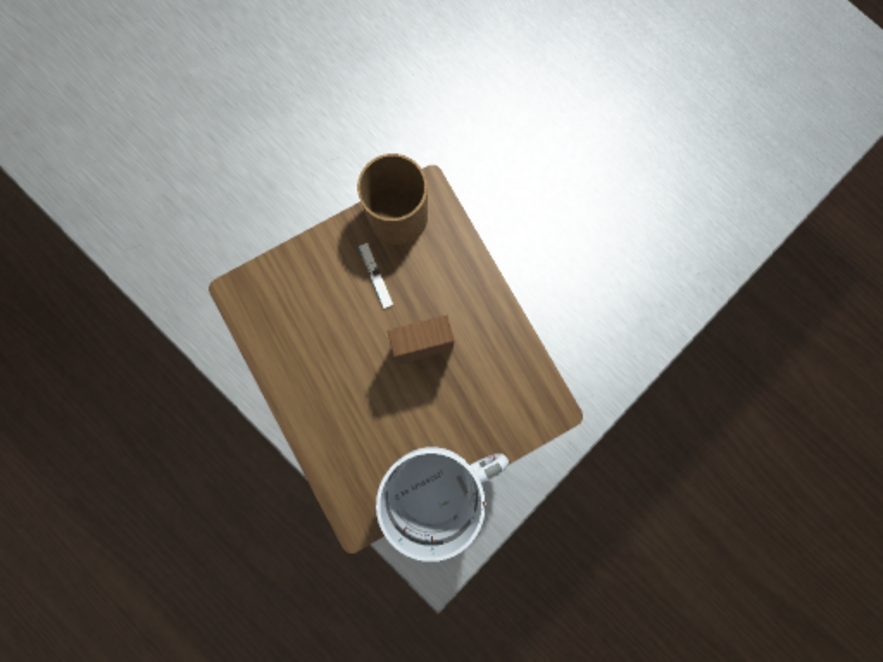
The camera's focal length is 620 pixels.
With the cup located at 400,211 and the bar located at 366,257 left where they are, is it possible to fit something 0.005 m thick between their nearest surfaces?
Yes
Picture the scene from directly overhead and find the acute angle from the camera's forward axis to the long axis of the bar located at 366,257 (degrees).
24°
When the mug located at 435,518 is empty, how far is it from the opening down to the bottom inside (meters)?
0.093 m
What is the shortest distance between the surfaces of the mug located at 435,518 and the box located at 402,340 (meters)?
0.071 m
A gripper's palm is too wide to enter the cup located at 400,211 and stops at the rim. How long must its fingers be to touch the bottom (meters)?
0.073 m
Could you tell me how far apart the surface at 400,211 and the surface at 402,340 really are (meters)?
0.145 m
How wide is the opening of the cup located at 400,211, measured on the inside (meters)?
0.050 m
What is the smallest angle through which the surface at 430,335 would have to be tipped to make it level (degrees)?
1°
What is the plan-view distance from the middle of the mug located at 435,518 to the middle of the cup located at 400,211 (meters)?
0.240 m
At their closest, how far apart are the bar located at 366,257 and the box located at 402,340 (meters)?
0.030 m
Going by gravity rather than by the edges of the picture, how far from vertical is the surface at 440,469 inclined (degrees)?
90°
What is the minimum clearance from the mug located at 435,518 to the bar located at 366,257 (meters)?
0.126 m
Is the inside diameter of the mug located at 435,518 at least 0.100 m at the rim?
No
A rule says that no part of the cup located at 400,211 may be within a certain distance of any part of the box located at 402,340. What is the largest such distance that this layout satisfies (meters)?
0.081 m
